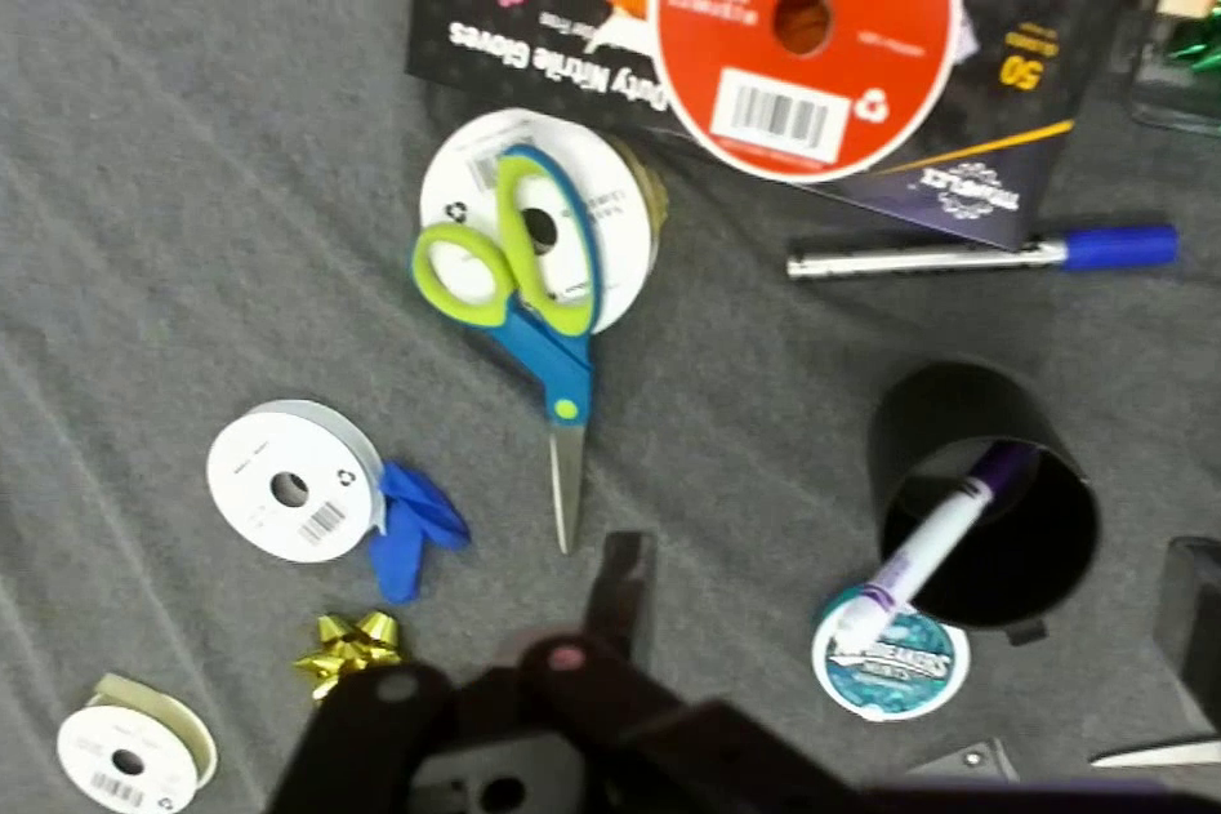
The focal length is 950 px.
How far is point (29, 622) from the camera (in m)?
0.546
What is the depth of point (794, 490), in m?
0.467
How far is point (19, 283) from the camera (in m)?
0.459
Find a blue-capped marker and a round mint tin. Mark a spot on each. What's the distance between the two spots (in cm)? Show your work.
Blue-capped marker: at (1132, 247), depth ≈ 39.7 cm
Round mint tin: at (891, 681), depth ≈ 49.2 cm
Difference in the image plane ≈ 22.1 cm
Depth difference = 49.2 - 39.7 = 9.5 cm
Total distance = √(difference in the image plane² + depth difference²) = √(22.1² + 9.5²) = 24.1 cm
